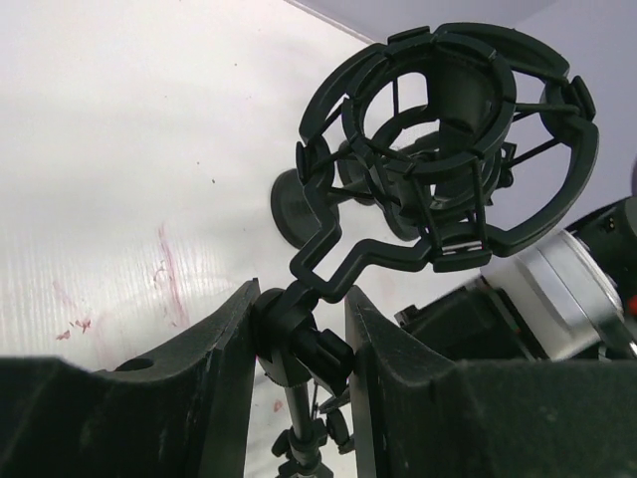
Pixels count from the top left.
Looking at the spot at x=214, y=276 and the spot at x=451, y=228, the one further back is the spot at x=214, y=276.
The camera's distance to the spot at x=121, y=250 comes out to 33.9 cm.
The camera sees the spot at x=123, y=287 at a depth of 33.3 cm.
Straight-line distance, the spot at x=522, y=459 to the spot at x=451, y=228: 10.3 cm.
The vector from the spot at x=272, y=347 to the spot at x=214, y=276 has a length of 28.9 cm.
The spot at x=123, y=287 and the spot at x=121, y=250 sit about 3.2 cm from each other.
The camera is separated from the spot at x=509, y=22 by 81.4 cm.
